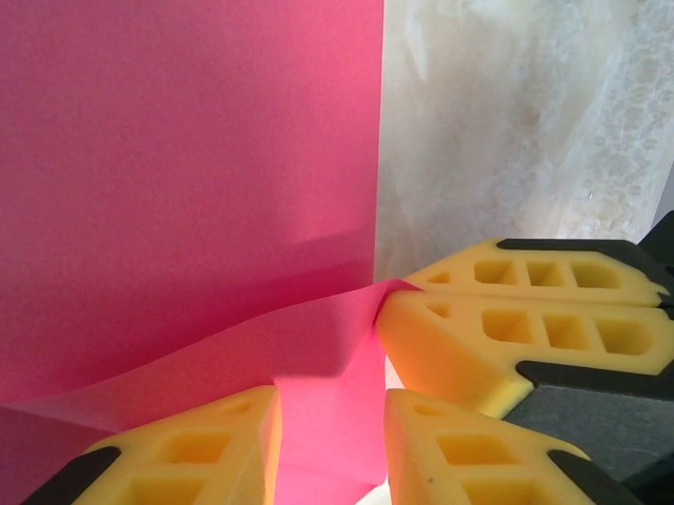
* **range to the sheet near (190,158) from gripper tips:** 6 cm.
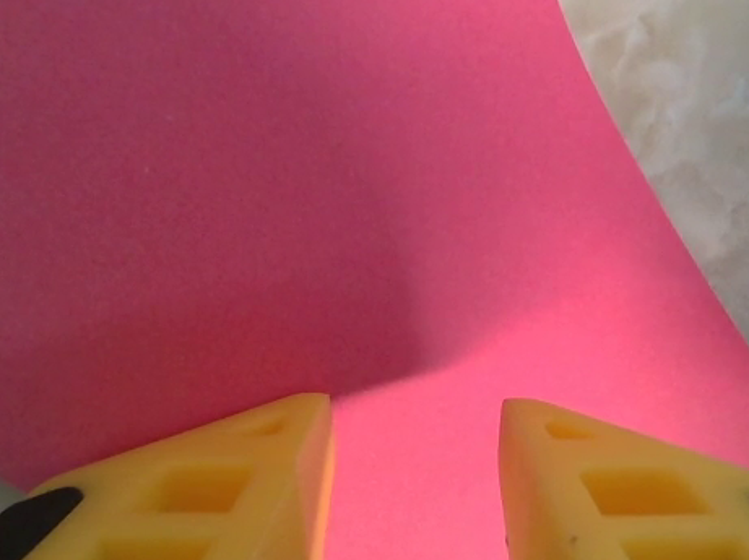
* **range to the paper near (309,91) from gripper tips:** 5 cm.
